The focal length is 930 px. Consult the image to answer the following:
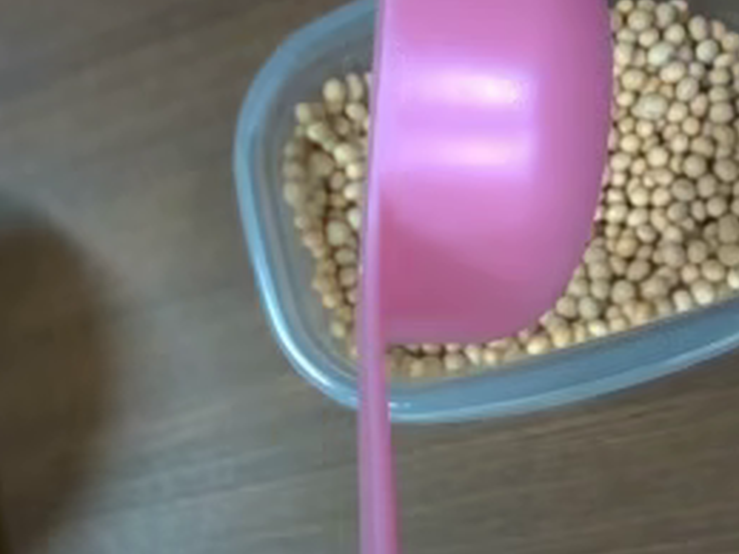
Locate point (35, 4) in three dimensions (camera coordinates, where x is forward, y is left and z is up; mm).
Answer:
(384, 134, 110)

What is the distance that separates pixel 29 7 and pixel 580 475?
0.930 feet

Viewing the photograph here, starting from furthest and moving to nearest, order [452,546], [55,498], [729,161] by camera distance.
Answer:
1. [55,498]
2. [452,546]
3. [729,161]

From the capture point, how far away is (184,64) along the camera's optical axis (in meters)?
0.359

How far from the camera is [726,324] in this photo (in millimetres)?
223

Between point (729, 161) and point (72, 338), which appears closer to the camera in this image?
point (729, 161)

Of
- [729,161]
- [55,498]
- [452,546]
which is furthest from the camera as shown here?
[55,498]

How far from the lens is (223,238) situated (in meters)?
0.344

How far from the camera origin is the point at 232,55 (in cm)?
35.4

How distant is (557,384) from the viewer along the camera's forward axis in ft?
0.760

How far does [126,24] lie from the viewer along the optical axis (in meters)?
0.369

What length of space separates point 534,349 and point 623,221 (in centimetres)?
4.8

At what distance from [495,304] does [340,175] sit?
155 mm

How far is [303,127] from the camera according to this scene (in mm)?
269

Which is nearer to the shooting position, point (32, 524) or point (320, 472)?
point (320, 472)

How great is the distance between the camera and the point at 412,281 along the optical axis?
11.9 cm

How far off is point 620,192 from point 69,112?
21.9 centimetres

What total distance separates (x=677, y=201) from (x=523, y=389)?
79 millimetres

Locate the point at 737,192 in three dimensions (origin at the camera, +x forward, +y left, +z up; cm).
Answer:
(26.1, -10.5, 2.4)

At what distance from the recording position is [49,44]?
379 mm

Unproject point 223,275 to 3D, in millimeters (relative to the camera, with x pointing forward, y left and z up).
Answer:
(342, 53, 0)

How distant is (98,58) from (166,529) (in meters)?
0.184

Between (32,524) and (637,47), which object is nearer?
(637,47)
